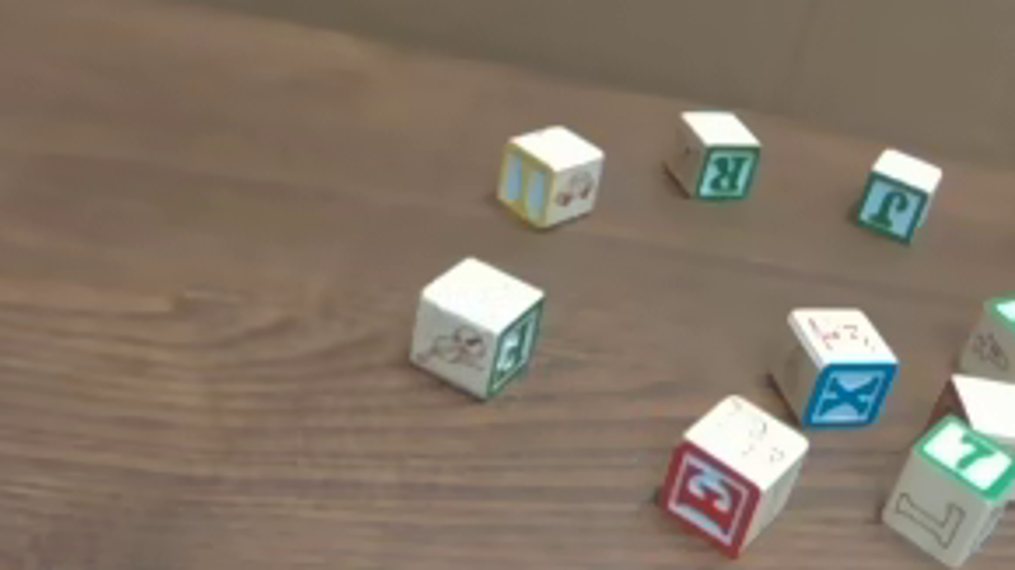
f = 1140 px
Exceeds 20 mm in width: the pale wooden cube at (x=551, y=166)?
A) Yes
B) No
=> A
